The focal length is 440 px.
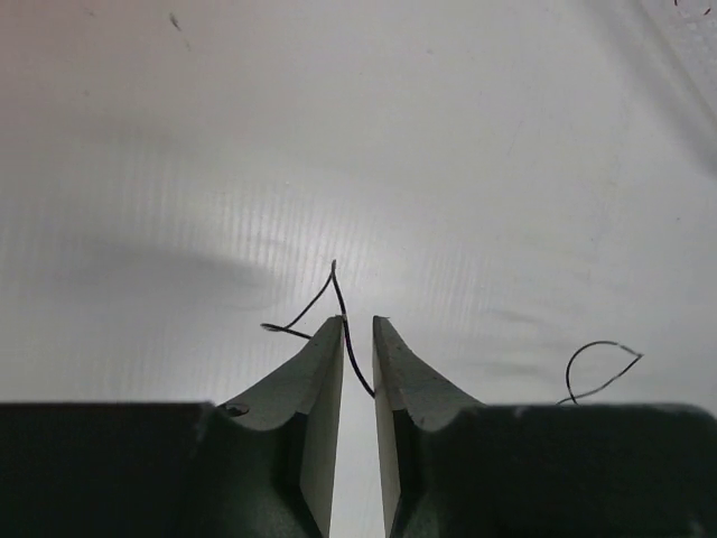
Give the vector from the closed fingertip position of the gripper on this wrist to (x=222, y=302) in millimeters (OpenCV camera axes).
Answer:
(-67, -4, 70)

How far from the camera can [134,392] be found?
8.19 inches

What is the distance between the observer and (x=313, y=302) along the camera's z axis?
0.237 m

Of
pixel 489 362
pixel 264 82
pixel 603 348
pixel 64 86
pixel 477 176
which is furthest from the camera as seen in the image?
pixel 603 348

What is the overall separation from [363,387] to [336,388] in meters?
0.139

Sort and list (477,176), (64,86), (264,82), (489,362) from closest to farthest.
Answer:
(64,86) → (264,82) → (477,176) → (489,362)

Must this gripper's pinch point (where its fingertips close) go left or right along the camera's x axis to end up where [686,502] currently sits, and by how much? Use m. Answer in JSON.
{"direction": "right", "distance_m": 0.023}

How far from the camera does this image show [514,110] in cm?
27.5

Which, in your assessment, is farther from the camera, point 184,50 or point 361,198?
point 361,198

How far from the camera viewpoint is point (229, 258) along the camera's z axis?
0.218 meters

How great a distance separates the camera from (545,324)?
30.6 cm

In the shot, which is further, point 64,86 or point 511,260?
point 511,260

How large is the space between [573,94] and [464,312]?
165 mm

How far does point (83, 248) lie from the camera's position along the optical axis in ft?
0.634

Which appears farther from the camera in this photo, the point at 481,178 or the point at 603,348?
the point at 603,348

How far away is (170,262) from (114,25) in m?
0.105

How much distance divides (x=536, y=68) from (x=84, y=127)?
0.846 ft

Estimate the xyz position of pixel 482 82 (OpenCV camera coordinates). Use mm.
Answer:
(74, -117, 264)

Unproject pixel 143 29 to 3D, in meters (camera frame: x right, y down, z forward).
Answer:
(-0.096, -0.109, 0.193)

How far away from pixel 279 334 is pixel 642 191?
29.1 cm

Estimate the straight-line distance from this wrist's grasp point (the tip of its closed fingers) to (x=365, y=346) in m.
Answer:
0.106

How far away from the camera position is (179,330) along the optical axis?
0.213m

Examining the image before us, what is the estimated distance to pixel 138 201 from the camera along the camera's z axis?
199 mm

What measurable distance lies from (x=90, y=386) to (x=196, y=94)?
0.471 ft

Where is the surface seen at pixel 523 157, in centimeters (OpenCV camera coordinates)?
(10.5, -7.6, 28.2)

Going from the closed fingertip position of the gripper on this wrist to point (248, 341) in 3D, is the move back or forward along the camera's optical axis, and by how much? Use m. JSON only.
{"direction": "forward", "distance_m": 0.077}

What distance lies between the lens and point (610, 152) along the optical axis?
0.312m
